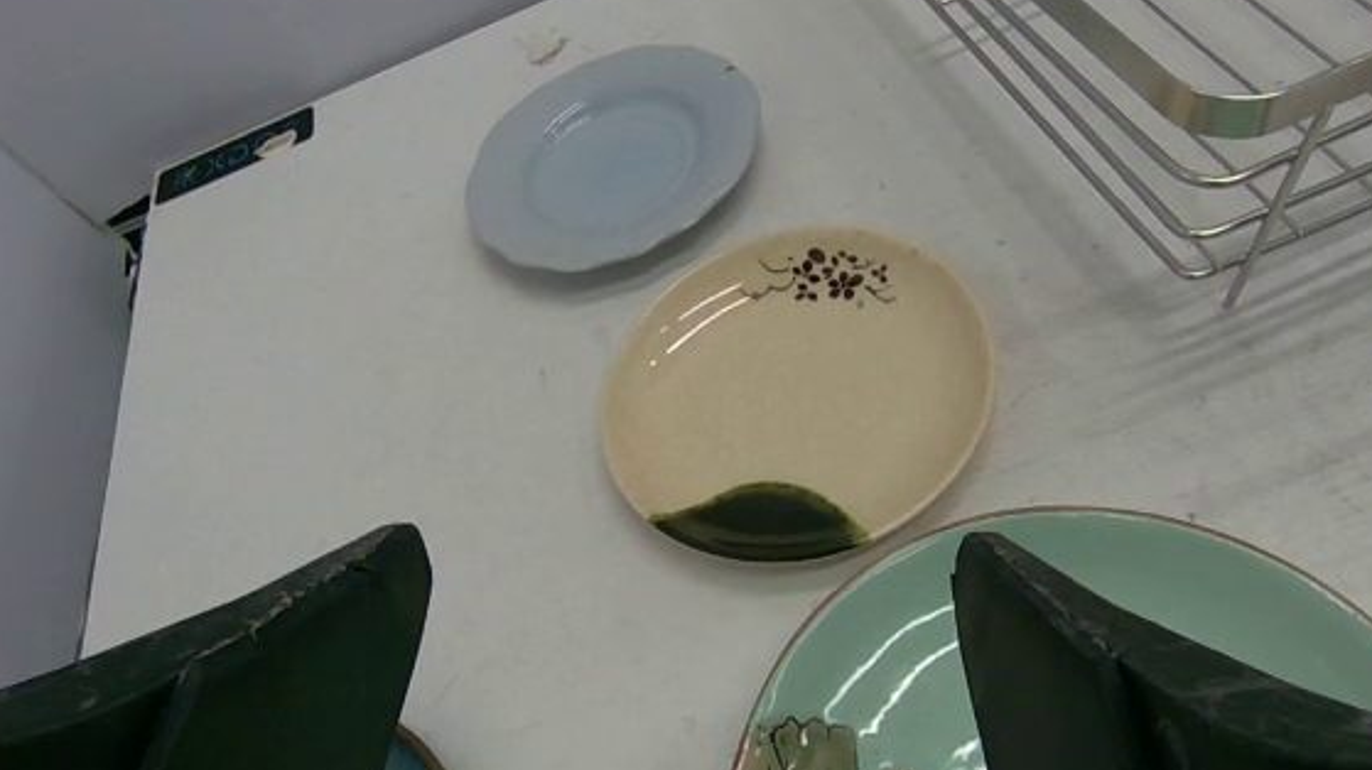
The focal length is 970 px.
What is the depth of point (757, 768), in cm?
28.9
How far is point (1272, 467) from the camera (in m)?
0.311
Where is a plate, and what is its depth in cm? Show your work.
Pixel: (801, 396)
Opposite edges: (605, 394), (990, 394)
Apparent size = 990 - 605 = 385 px
Physical size ~ 15.0 cm
Distance from the camera = focal length * physical size / apparent size = 970 * 15.0 / 385 = 37.8 cm
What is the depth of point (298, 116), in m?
0.594
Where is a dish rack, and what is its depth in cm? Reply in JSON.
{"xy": [1255, 35], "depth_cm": 41.1}
